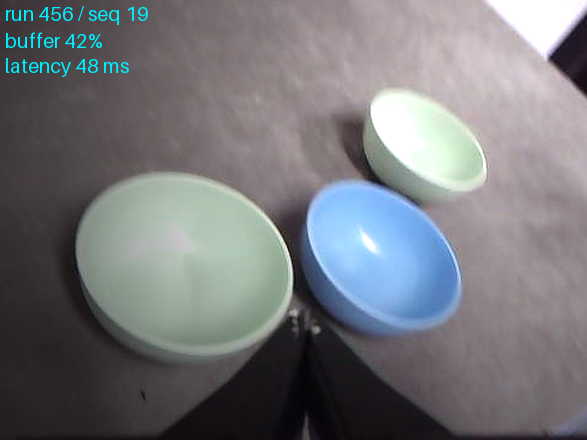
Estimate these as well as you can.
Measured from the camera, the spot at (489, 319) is 20.4 inches away.
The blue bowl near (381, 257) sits 19.3 inches from the camera.
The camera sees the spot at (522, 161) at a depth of 29.4 inches.
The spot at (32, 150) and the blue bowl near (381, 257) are 11.6 inches apart.
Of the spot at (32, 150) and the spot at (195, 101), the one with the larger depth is the spot at (195, 101).
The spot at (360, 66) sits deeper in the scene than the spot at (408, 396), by 11.8 inches.
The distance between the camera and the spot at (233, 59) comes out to 24.0 inches.
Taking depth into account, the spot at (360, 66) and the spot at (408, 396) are 17.7 inches apart.
